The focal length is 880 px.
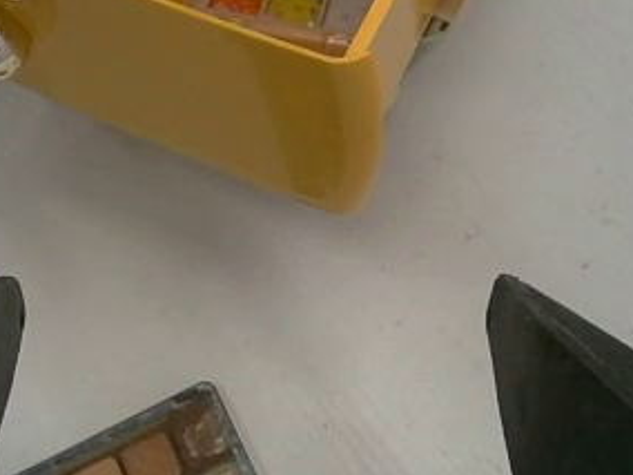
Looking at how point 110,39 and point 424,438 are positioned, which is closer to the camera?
point 110,39

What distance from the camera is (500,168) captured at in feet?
1.237

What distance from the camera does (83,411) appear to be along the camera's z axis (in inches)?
13.36

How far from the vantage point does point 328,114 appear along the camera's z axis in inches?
8.47

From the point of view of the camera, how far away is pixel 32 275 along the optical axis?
14.29 inches

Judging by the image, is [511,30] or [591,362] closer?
[591,362]

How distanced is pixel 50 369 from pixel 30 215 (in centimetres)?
7.0

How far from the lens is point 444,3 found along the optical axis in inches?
10.51

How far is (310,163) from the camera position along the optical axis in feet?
0.792

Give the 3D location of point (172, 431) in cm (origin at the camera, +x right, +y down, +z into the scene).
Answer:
(-5.5, 7.3, 33.2)

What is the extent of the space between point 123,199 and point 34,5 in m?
0.152

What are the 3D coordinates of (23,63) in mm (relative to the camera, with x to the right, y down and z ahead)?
(-91, -54, 265)

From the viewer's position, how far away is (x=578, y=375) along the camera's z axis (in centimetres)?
10.7

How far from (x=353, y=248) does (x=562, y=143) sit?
104 millimetres

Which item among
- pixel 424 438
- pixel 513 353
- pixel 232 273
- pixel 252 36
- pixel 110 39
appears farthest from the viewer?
pixel 232 273

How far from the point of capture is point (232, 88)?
223 millimetres

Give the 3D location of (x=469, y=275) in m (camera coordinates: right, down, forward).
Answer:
(0.062, 0.015, 0.358)

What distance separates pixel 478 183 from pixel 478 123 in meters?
0.030

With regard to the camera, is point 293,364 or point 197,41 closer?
point 197,41

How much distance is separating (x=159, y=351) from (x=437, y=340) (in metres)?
0.111

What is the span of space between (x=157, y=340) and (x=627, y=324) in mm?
186

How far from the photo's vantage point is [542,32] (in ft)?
1.327

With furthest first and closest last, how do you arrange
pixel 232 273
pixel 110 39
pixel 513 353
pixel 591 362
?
pixel 232 273 → pixel 110 39 → pixel 513 353 → pixel 591 362
